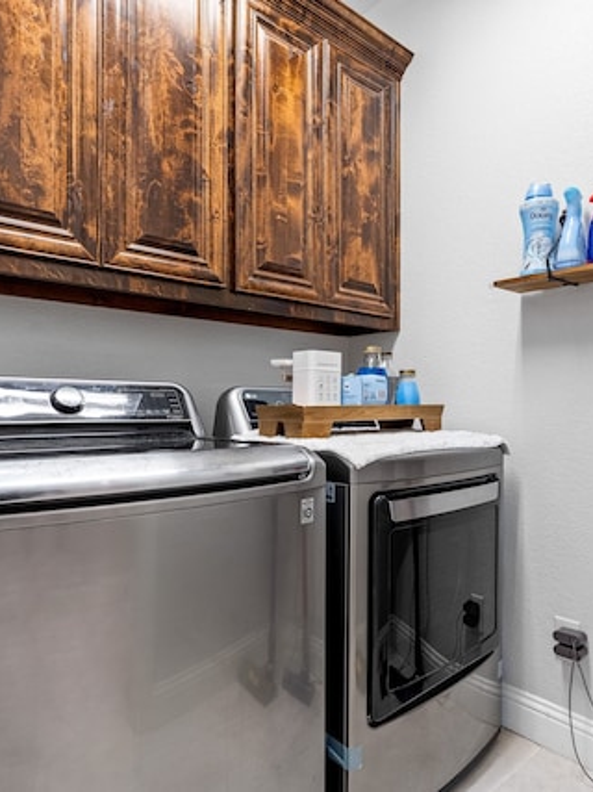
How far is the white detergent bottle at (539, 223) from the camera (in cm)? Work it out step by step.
Opposite edges: (539, 183), (539, 273)
Real size ~ 27.1 cm
Size in the image = 273 - 183 = 90 px
Focal length ~ 560 px
Distance from the camera = focal length * real size / size in the image = 560 * 27.1 / 90 = 168.6 cm
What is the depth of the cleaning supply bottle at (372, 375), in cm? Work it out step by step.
Opposite edges: (368, 346), (377, 404)
Real size ~ 19.4 cm
Size in the image = sqrt((377 - 368)**2 + (404 - 346)**2) = 59 px
Distance from the camera = focal length * real size / size in the image = 560 * 19.4 / 59 = 184.1 cm
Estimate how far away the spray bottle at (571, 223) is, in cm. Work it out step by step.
Opposite edges: (571, 186), (568, 267)
Real size ~ 23.8 cm
Size in the image = sqrt((571 - 568)**2 + (267 - 186)**2) = 81 px
Distance from the camera = focal length * real size / size in the image = 560 * 23.8 / 81 = 164.5 cm
